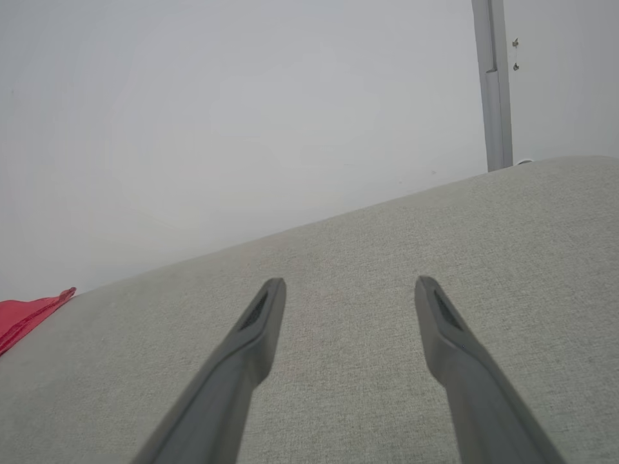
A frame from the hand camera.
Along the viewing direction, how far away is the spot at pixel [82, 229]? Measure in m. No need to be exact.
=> Approximately 0.72 m
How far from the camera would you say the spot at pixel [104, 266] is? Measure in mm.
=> Approximately 765 mm
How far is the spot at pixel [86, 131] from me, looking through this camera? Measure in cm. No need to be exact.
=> Approximately 60 cm
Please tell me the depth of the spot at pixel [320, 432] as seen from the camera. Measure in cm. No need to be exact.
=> Approximately 21 cm
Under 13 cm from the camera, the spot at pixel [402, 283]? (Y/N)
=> N
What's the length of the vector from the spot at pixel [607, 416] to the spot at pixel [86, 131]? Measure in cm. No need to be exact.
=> Approximately 77 cm
